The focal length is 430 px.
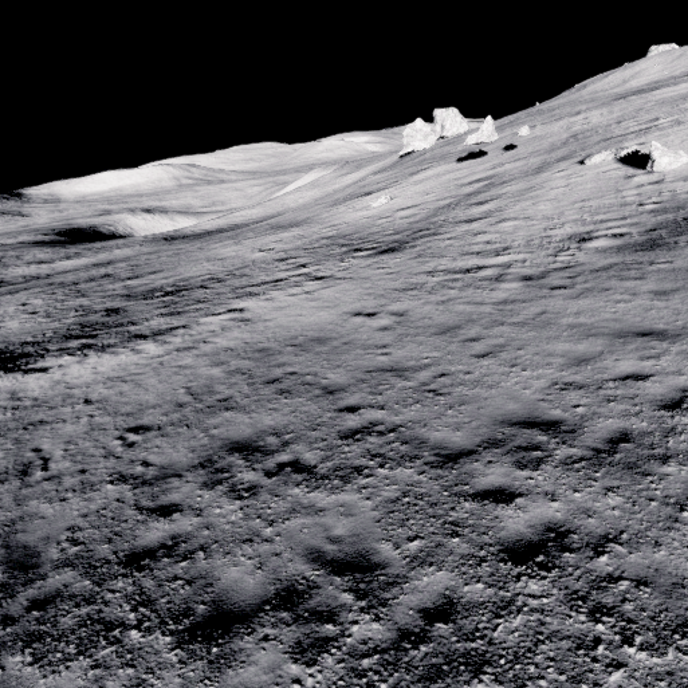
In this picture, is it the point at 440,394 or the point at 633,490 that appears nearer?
the point at 633,490

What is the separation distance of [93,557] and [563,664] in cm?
701

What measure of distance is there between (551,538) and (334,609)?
2.92m

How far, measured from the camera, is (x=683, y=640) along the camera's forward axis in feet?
13.9

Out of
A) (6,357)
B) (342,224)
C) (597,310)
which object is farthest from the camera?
(342,224)

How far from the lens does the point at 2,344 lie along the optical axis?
23924 millimetres

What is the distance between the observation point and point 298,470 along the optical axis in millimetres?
8307

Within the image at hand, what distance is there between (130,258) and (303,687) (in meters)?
58.0

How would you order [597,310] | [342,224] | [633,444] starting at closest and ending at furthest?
[633,444] → [597,310] → [342,224]

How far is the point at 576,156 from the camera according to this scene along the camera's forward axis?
93.4 ft

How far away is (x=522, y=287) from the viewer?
1419cm

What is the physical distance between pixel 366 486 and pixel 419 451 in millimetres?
1191

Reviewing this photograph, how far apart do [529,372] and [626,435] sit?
2679 mm

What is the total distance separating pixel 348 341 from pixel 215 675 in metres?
9.65

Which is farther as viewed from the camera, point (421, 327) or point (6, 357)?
point (6, 357)

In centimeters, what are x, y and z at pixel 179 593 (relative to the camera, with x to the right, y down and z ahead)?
(-230, 348, 634)

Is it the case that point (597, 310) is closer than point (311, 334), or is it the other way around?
point (597, 310)

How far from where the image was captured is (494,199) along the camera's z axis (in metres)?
26.8

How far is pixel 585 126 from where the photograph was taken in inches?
1430

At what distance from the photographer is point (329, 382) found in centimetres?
1140

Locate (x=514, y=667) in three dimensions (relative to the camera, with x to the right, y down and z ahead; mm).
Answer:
(1722, 3236, 4443)

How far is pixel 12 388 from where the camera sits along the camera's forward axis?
55.0 ft

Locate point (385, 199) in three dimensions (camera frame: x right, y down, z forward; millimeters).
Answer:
(3705, -12839, 37018)
